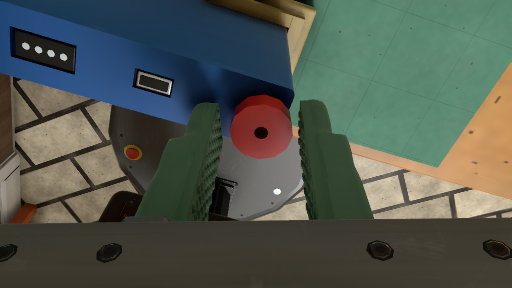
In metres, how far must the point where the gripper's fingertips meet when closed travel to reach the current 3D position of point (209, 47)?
0.041

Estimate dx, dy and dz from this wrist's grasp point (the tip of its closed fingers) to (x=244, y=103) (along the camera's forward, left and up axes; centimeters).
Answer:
(-1.1, 0.6, 0.7)

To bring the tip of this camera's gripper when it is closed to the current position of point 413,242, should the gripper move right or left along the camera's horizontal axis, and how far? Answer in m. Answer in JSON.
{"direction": "right", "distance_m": 0.028}

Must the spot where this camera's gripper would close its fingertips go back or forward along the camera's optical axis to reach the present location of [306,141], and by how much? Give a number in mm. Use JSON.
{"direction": "back", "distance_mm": 35}

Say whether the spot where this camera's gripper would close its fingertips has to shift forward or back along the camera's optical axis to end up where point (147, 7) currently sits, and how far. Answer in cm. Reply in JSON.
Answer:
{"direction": "forward", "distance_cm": 2.8}

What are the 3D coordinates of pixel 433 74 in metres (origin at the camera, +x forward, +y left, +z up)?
(0.271, -0.126, 0.049)

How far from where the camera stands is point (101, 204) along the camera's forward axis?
1.439m

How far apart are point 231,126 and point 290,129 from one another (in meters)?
0.024

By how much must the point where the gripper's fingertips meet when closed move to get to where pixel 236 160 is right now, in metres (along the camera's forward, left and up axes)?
(0.845, 0.053, -0.053)

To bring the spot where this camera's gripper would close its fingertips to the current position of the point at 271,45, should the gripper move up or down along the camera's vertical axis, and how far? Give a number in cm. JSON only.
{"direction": "up", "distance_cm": 4.3}

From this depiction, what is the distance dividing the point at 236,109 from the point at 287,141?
0.024m

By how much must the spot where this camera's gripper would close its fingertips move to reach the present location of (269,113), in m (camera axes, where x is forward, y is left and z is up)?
(-0.015, -0.004, 0.002)

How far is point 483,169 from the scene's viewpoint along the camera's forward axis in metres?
0.315

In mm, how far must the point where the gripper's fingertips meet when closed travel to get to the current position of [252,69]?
23

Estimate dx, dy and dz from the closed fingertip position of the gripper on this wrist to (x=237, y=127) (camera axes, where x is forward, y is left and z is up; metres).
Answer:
(-0.011, 0.009, -0.003)

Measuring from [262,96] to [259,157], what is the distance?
0.084 ft

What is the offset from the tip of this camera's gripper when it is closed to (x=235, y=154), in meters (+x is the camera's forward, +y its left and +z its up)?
(0.835, 0.055, -0.037)

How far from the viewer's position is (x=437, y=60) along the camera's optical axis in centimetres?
26.5

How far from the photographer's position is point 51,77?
0.161 metres

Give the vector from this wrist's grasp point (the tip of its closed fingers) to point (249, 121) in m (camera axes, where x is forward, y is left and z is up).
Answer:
(-0.012, 0.004, -0.001)
